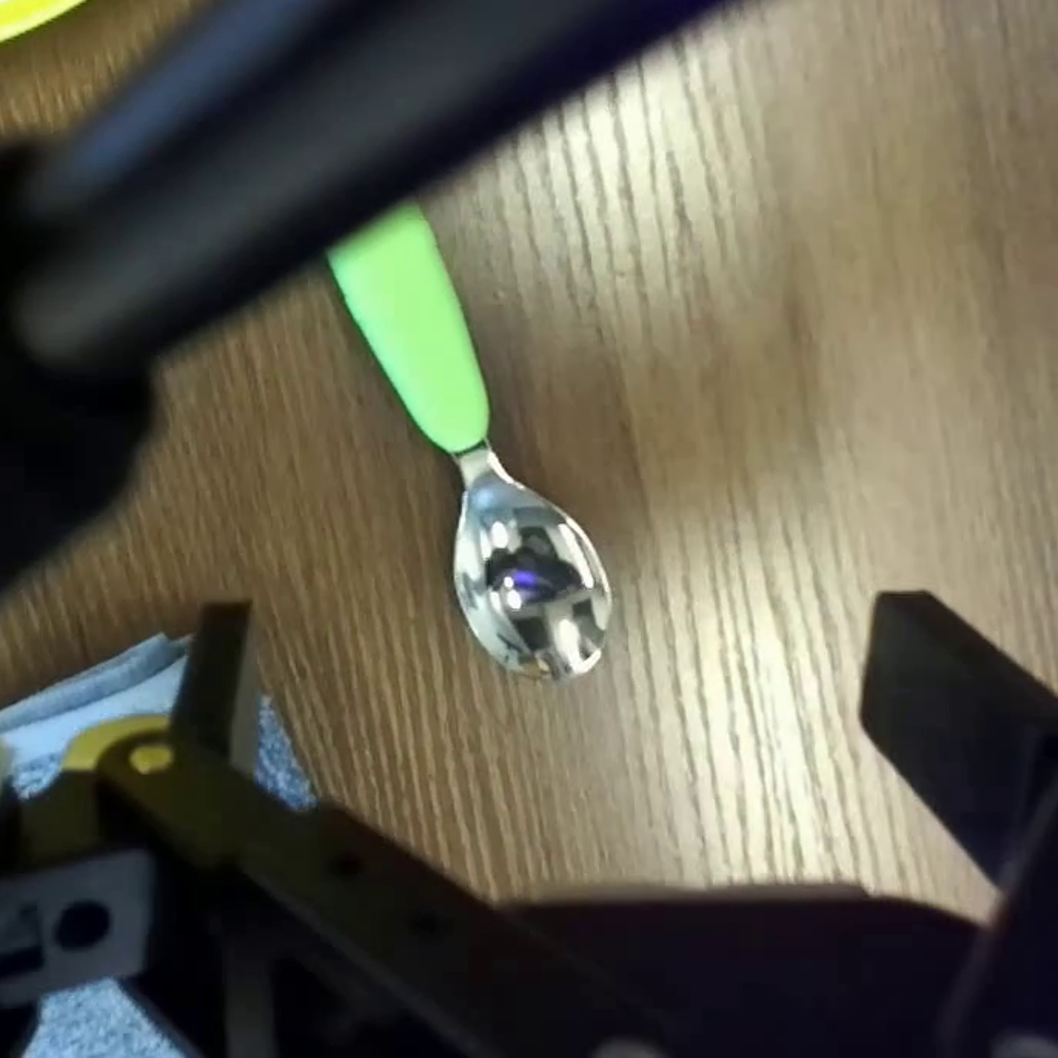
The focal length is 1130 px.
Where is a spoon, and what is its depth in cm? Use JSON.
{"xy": [530, 582], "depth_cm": 22.7}
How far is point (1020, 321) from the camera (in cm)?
24.1
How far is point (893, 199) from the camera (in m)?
0.24
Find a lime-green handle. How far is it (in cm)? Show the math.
Position in the image: (393, 277)
Edges: (374, 353), (463, 314)
Apparent size = sqrt((463 - 374)**2 + (353 - 314)**2) = 97 px
Physical size ~ 2.0 cm
Depth = focal length * physical size / apparent size = 1130 * 2.0 / 97 = 23.3 cm
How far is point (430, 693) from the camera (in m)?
0.25
